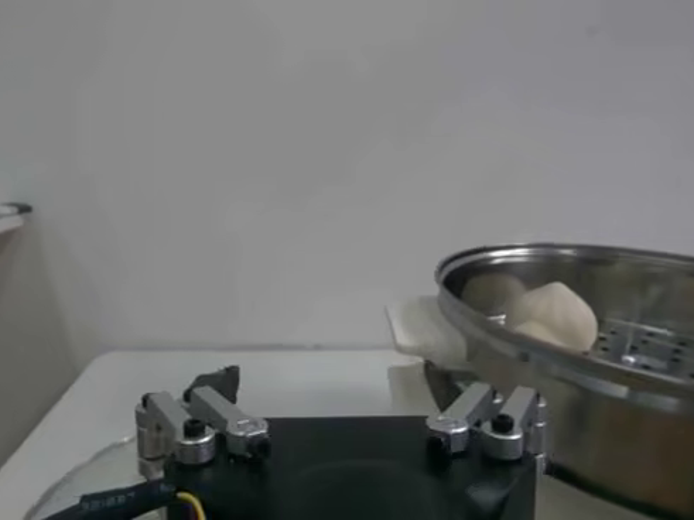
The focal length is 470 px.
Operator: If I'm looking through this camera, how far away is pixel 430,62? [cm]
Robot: 63
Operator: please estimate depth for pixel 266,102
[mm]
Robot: 615
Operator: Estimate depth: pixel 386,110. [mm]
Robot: 637
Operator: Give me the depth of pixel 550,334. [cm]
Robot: 40
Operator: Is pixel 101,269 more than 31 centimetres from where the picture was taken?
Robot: Yes.
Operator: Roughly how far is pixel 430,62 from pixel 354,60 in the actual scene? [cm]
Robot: 10
